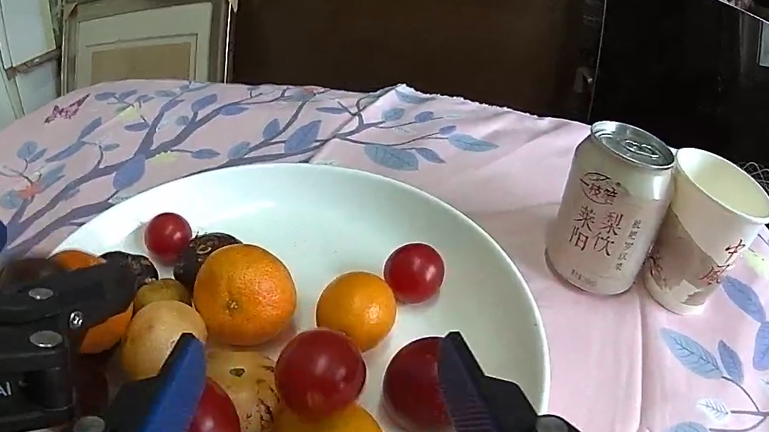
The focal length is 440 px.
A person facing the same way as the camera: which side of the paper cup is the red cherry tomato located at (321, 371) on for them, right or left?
left
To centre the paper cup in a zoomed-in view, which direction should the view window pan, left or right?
right
